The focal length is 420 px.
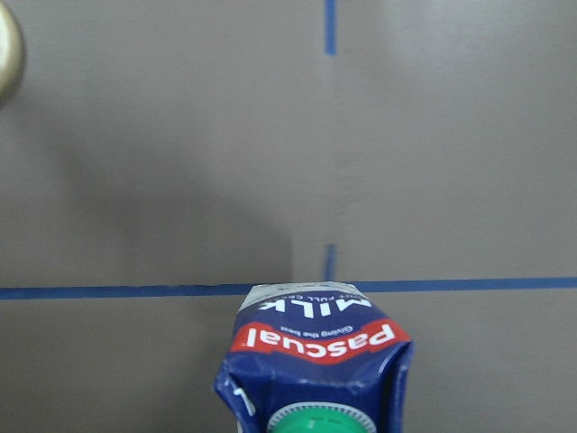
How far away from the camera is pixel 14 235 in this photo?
347 mm

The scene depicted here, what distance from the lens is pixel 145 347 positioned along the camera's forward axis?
0.352 metres

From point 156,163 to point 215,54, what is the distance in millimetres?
107

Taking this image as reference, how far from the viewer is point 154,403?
1.151 ft

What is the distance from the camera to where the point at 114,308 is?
35.1 cm

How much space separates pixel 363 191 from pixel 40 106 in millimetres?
285

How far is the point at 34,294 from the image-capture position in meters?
0.347

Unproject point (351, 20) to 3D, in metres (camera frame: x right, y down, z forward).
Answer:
(0.055, -0.176, 0.372)

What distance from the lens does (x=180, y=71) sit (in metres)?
0.361

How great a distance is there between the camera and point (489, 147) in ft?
1.245

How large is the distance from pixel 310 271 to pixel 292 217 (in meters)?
0.049

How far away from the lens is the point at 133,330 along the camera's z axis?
0.352 m

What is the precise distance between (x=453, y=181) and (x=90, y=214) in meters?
0.317

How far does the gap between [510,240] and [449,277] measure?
66 millimetres

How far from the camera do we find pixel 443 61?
1.242 ft

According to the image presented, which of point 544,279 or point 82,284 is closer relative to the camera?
point 82,284

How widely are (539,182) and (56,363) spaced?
450mm

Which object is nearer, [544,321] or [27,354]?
[27,354]

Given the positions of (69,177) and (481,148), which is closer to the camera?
(69,177)

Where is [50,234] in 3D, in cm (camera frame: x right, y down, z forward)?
(-19.9, 1.3, 34.9)

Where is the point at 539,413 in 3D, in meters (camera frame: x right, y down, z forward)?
(0.226, 0.176, 0.376)
